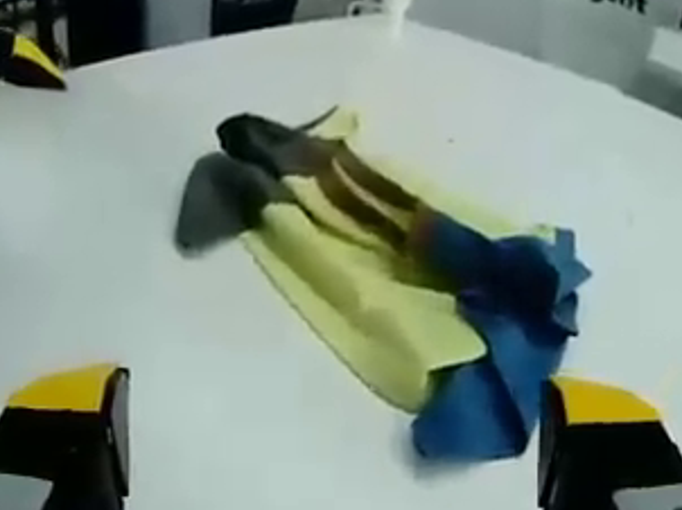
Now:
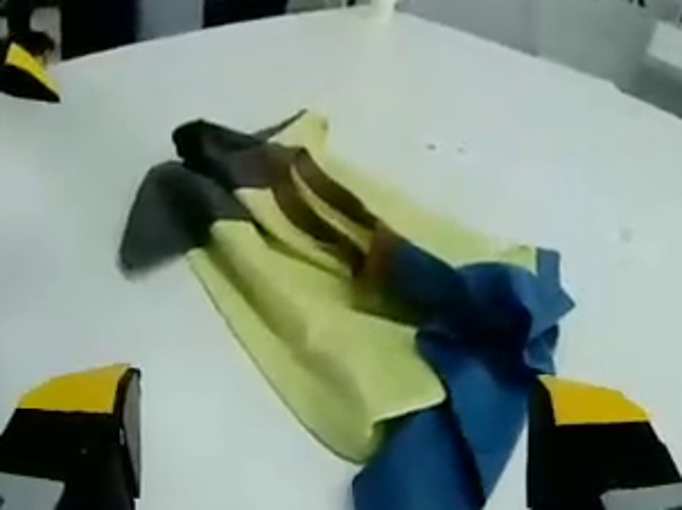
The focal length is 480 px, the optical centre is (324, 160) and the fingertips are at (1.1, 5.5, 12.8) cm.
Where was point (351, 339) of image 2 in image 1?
[399, 304]
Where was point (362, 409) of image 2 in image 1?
[415, 362]
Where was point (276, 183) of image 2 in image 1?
[319, 171]
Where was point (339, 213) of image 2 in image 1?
[378, 198]
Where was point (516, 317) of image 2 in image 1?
[544, 283]
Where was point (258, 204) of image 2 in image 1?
[304, 190]
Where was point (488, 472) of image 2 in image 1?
[528, 417]
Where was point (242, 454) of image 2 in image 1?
[306, 408]
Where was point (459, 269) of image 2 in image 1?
[494, 241]
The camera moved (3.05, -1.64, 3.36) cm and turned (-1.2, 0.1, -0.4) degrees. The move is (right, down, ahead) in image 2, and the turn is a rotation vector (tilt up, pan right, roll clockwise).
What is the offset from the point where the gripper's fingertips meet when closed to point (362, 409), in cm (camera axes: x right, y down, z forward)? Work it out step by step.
In image 1: (415, 362)
Lens distortion: too large to triangulate
Estimated depth ≈ 21.2 cm
Right of the camera ≈ 1.8 cm
Down from the camera ≈ 12.2 cm
From the fingertips = (right, down, depth) − fingertips = (1.8, 12.2, 21.2) − (1.1, 5.5, 12.8) = (0.7, 6.7, 8.4) cm
Between the fingers? no
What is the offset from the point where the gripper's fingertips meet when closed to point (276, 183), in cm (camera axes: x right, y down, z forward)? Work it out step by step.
In image 1: (319, 171)
Lens distortion: small
Corrected for the turn = (319, 171) rotated by (1.2, -0.1, 0.4) degrees = (318, 161)
Parallax in x = 318 − 276 = 42 px
Pixels from centre = 318 − 324 = -6 px
Depth = (focal length × move right − pixels from centre × move ahead) ÷ parallax = (480 × 3.05 − (-6) × 3.36) ÷ 42 = (1464 − (-20.16)) ÷ 42 = 1484.16 ÷ 42 = 35.3 cm
Right of the camera = (x − centre x) × depth ÷ focal length = (276 − 324) × 35.3 ÷ 480 = -3.5 cm
Down from the camera = (y − centre y) × depth ÷ focal length = (183 − 160) × 35.3 ÷ 480 = 1.7 cm
From the fingertips = (right, down, depth) − fingertips = (-3.5, 1.7, 35.3) − (1.1, 5.5, 12.8) = (-4.6, -3.8, 22.5) cm
Between the fingers? no
